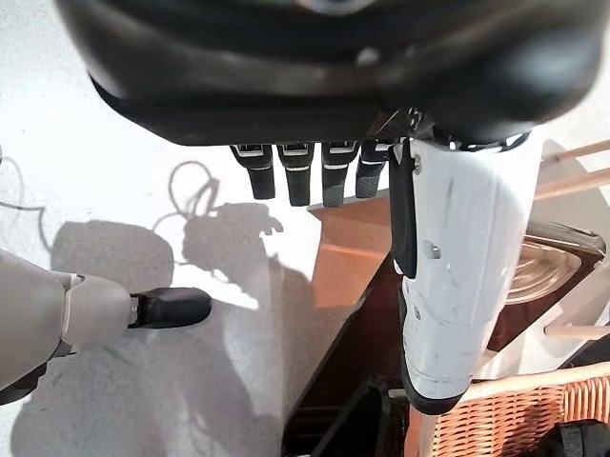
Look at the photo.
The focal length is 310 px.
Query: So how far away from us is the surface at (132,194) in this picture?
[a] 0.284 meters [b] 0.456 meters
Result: b
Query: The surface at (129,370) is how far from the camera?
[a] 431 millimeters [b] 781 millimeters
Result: a
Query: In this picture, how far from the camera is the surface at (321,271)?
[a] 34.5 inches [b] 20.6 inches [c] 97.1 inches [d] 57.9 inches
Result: b
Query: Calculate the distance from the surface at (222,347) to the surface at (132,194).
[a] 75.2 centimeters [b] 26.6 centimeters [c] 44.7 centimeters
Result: b
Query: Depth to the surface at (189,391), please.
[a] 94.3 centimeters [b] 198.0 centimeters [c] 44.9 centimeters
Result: c
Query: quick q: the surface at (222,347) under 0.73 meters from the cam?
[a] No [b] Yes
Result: b
